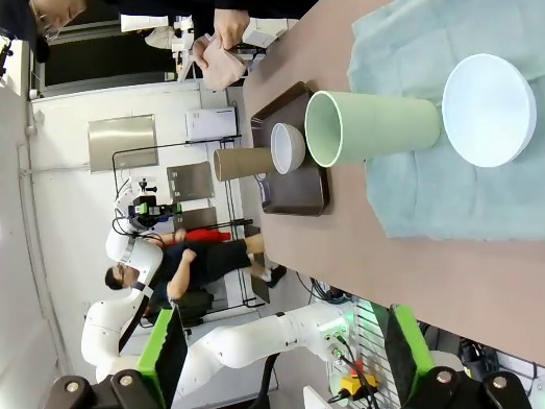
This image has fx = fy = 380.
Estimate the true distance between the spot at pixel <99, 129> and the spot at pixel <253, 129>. I get 4.103 m.
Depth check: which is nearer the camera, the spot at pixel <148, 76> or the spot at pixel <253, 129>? The spot at pixel <253, 129> sits closer.
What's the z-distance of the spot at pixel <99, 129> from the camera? 4.501 m or so.
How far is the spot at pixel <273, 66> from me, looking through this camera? 0.937 m, roughly.
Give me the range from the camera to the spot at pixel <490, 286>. 0.407 m from the camera.
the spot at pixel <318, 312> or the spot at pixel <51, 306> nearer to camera The spot at pixel <318, 312> is closer.
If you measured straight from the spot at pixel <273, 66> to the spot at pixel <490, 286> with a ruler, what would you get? About 0.749 m, straight-line.
